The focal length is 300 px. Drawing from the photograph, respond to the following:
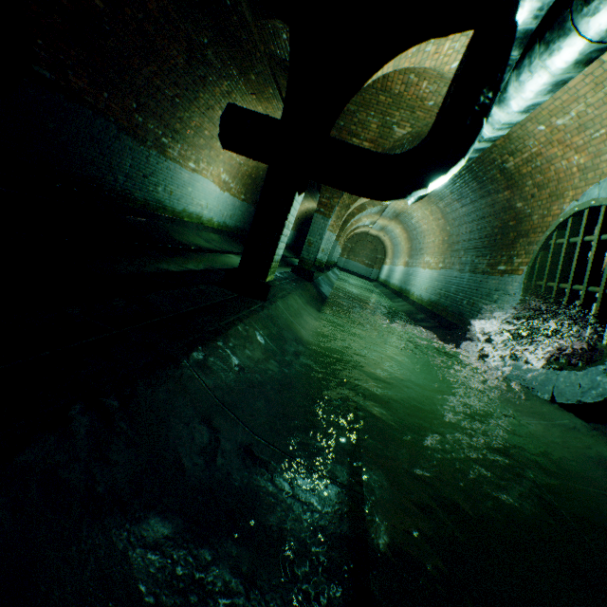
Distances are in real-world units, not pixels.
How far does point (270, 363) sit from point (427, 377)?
11.4ft

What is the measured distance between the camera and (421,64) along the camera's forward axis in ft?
14.7

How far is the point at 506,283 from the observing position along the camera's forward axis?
7113 millimetres

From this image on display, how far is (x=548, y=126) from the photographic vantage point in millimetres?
5227

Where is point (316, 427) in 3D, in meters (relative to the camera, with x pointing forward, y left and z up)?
(2.19, -0.09, -0.89)

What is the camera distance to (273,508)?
1389 mm

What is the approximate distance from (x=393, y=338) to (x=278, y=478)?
6.24 meters

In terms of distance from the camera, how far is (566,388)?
13.5ft

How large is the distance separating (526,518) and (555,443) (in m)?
1.70

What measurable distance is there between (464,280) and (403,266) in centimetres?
1083

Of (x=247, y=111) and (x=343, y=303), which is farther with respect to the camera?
(x=343, y=303)

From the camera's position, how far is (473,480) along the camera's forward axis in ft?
8.32

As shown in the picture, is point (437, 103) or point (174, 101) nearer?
point (437, 103)

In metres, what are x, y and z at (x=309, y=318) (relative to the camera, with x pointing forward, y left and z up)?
(5.07, -0.10, -0.25)

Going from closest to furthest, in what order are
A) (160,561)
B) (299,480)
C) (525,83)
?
(160,561), (299,480), (525,83)

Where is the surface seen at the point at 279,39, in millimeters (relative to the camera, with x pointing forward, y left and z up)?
(5883, 469, 5120)

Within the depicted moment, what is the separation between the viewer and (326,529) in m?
1.42

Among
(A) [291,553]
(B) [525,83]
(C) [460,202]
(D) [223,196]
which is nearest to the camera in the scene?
(A) [291,553]

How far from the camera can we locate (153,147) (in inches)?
318

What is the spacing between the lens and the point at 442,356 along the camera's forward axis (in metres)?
6.54

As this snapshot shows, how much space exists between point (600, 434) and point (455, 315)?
19.6 ft

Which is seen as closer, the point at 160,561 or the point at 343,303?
the point at 160,561

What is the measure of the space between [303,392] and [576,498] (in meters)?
2.47
